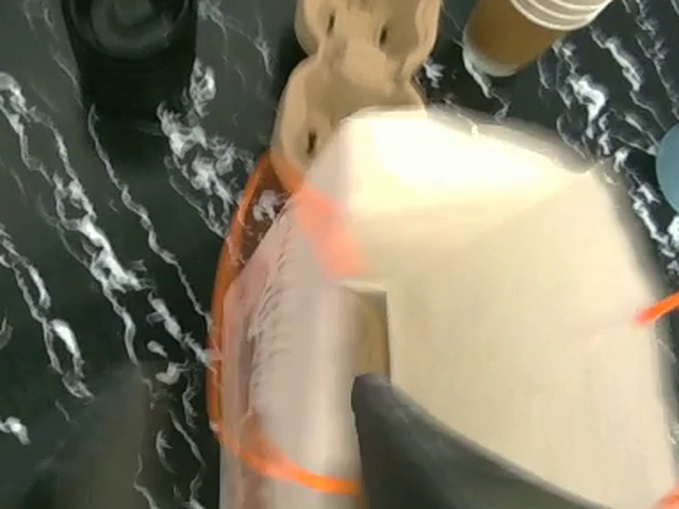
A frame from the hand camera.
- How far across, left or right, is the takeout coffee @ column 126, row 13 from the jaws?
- From here, 9.3 cm to the left.
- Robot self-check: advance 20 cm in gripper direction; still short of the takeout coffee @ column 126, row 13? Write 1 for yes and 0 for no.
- 1
